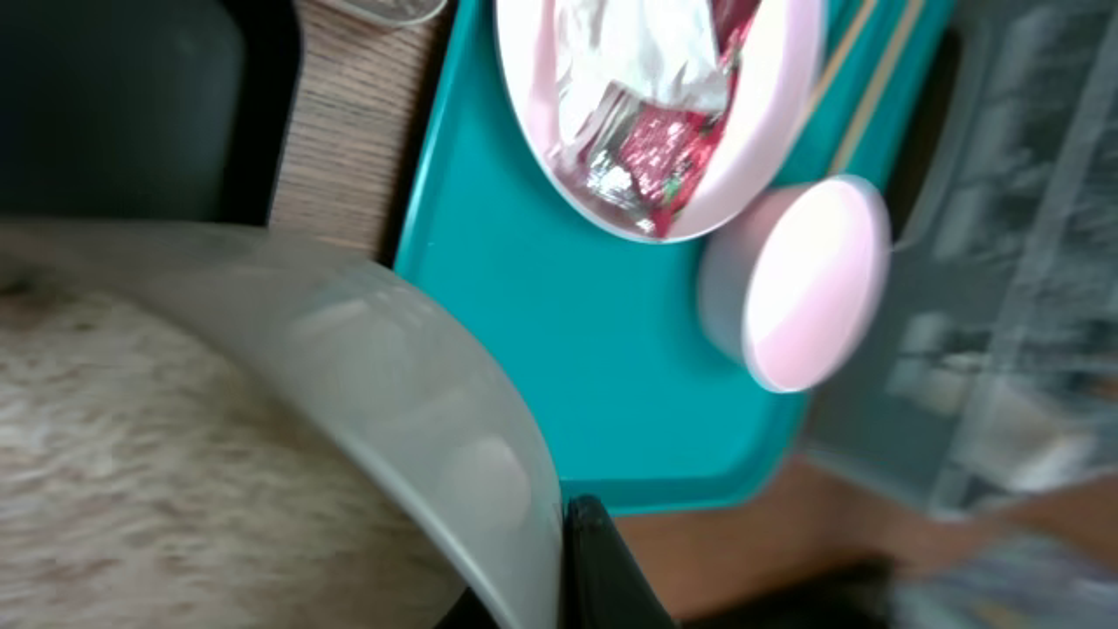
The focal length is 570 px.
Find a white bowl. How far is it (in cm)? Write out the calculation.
Position in the image: (797, 259)
Endpoints: (726, 351), (879, 198)
Apparent span = sqrt((879 - 726)**2 + (351 - 198)**2) = 216 px
Real span ~ 12.1 cm
Depth = focal length * real span / apparent span = 570 * 12.1 / 216 = 31.9 cm
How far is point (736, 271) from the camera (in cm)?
28.4
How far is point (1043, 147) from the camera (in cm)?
33.4
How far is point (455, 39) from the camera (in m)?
0.201
